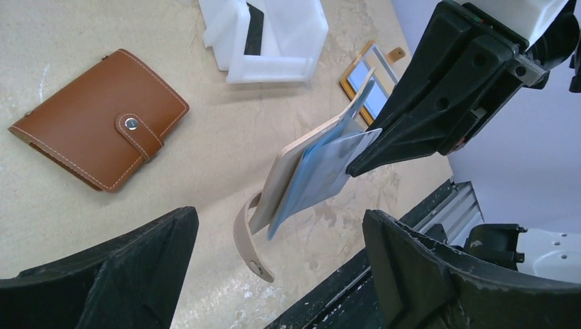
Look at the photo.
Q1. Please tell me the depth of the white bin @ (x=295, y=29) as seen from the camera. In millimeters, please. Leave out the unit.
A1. 361

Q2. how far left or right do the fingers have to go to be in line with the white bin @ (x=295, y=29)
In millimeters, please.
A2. right 10

